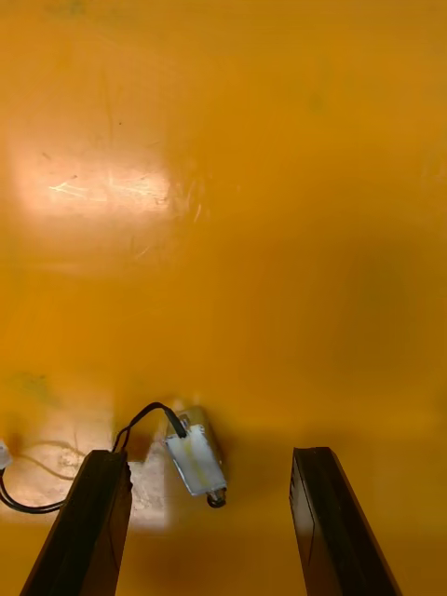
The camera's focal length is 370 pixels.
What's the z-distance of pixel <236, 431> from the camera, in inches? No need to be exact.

4 inches.

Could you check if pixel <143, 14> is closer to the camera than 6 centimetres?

No.

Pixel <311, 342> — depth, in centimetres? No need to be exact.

10 centimetres.

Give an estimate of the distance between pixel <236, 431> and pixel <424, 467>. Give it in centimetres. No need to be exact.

6 centimetres.

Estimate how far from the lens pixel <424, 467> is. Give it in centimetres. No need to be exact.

11 centimetres.

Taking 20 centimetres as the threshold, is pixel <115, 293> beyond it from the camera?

No.

